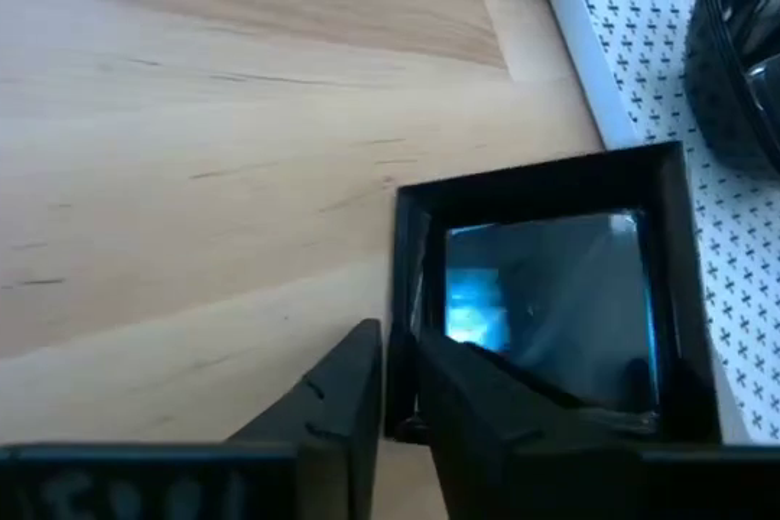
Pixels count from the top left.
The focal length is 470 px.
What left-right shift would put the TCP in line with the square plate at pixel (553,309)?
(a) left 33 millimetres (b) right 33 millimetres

b

